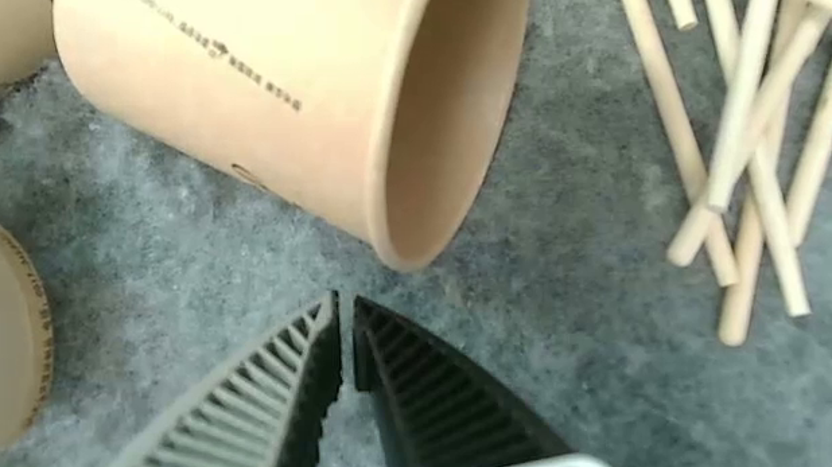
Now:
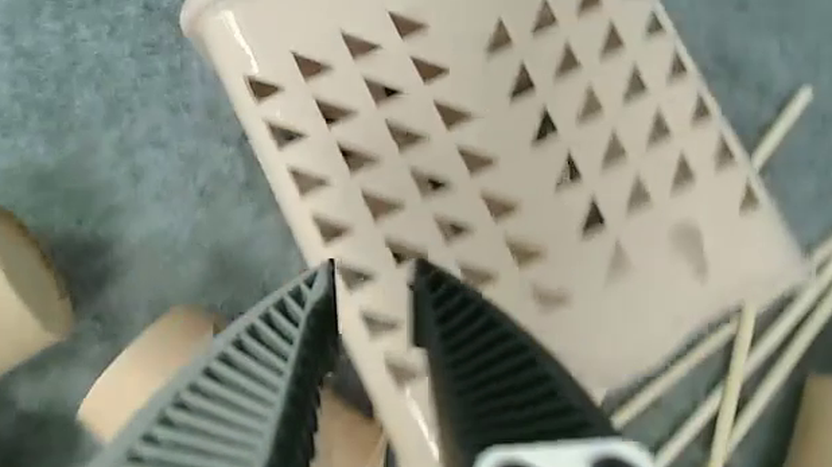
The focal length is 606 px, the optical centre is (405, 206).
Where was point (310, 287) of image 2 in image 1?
on the gripper
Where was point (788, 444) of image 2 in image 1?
out of view
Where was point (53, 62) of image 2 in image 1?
out of view
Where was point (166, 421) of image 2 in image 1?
on the gripper
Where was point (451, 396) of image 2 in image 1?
on the gripper
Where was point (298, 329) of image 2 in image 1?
on the gripper
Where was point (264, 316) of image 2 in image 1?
on the gripper
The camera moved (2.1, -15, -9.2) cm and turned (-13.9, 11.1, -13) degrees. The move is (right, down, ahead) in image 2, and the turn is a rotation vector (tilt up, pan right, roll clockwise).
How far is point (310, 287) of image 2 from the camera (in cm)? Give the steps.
Same point in image 1: it moves with the camera, so can't triangulate
Estimated depth ≈ 12.1 cm
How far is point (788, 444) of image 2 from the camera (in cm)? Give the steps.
Same point in image 1: out of view, so can't triangulate
Estimated depth ≈ 27.1 cm
